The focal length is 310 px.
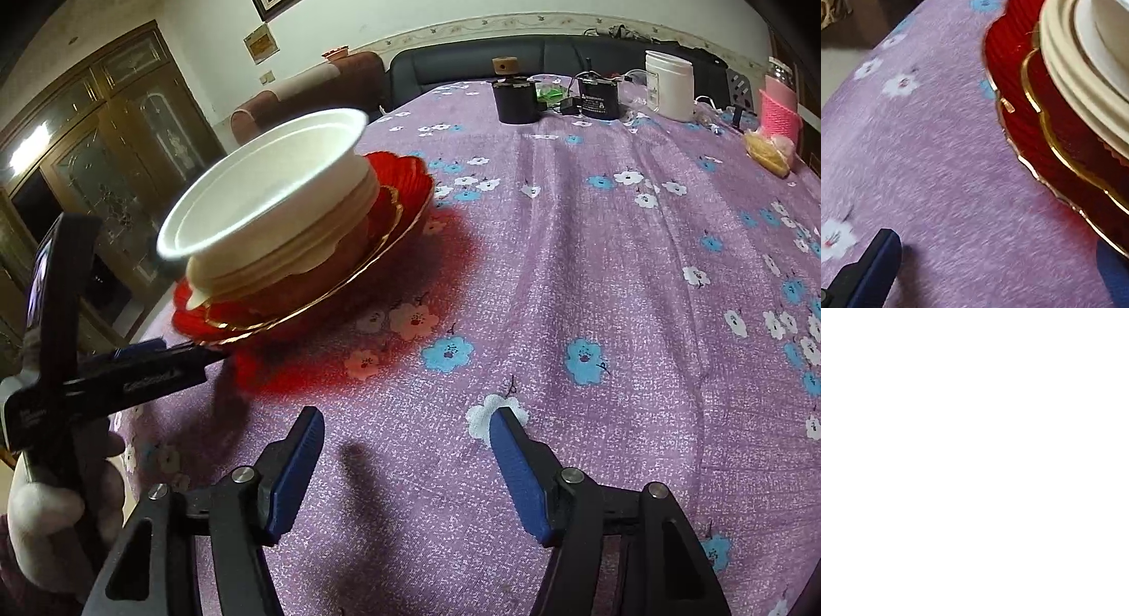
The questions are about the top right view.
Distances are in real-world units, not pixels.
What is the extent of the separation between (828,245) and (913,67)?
0.112m

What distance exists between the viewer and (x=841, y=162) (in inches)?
5.94

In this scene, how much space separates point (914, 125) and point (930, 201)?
0.143 ft

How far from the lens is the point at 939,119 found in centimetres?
15.7

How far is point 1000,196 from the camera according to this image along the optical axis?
0.431ft

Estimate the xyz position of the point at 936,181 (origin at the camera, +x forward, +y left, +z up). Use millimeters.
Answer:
(139, 18, -13)

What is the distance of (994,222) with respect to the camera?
0.412 feet

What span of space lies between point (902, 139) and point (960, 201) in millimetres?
46

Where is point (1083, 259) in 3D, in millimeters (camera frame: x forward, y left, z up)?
(111, -43, -42)

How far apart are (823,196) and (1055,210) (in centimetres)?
11.2

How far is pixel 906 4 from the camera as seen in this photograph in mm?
1276

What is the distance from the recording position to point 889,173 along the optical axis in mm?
144

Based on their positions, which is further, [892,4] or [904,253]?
[892,4]

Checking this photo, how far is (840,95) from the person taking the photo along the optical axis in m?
0.186

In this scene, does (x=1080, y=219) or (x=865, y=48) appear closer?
(x=1080, y=219)

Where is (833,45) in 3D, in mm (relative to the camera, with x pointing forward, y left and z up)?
(1587, 838, 625)

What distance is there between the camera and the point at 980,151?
0.144m

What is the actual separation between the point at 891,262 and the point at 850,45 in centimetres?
169.4

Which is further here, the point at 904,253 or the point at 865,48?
the point at 865,48

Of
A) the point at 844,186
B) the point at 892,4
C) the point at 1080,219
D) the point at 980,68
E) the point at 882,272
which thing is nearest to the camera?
the point at 882,272

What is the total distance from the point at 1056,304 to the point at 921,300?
52mm

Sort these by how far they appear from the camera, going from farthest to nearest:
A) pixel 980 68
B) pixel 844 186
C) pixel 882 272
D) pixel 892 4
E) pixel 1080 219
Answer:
pixel 892 4 > pixel 980 68 > pixel 844 186 > pixel 1080 219 > pixel 882 272

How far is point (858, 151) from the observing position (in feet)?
0.501
